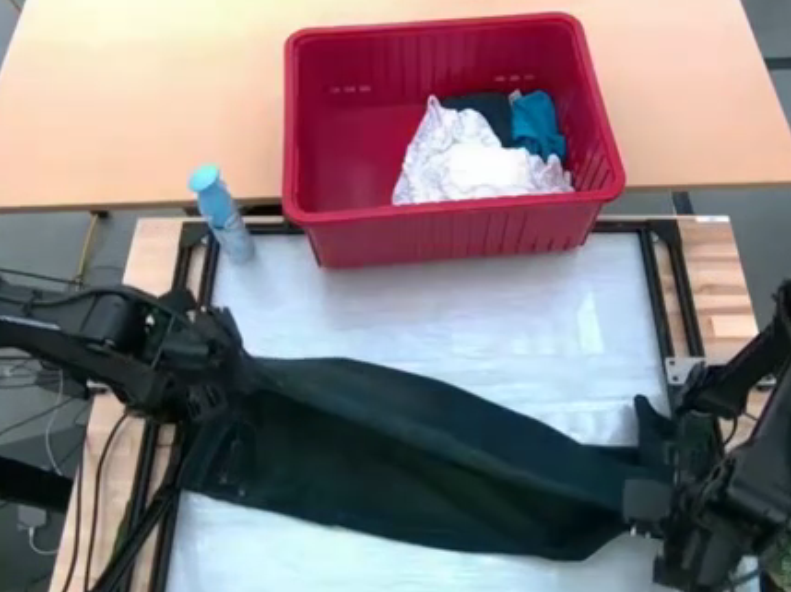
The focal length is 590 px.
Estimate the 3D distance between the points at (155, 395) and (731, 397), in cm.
87.1
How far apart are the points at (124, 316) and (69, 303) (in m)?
0.072
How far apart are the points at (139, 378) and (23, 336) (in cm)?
17.1
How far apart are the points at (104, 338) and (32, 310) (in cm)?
10.7
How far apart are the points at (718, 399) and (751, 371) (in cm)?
7.7
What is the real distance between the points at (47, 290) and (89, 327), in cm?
9.0
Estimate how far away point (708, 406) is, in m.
0.903
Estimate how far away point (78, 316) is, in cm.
62.5
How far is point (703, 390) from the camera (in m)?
0.885
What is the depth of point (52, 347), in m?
0.798
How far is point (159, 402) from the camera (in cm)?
90.2
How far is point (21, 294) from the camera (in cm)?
65.5
